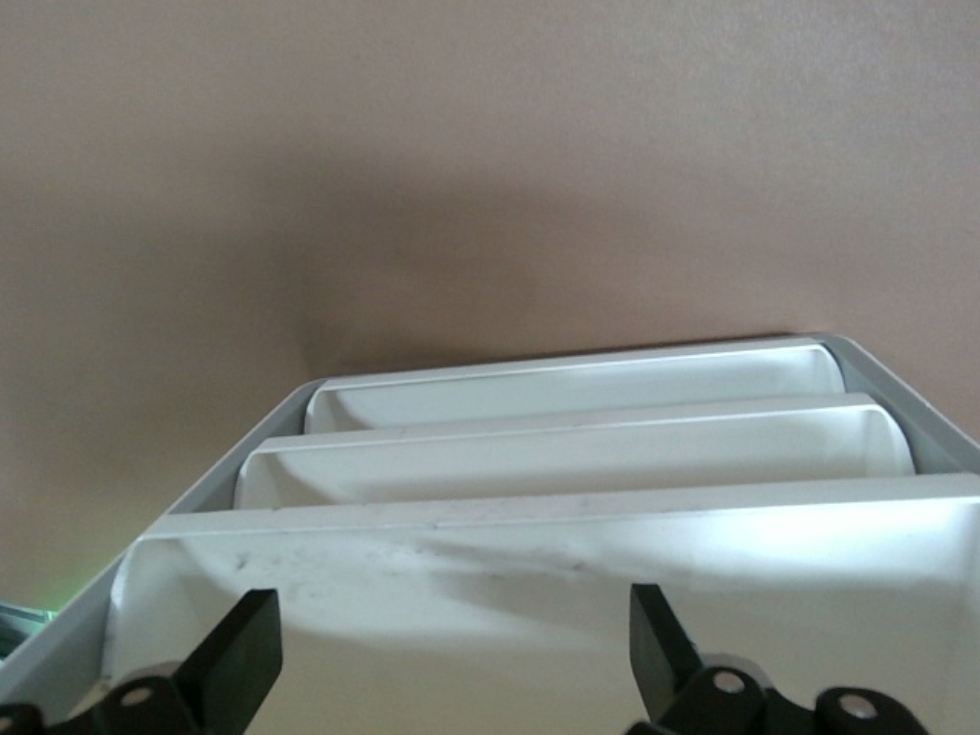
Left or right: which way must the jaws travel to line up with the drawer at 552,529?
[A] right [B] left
A
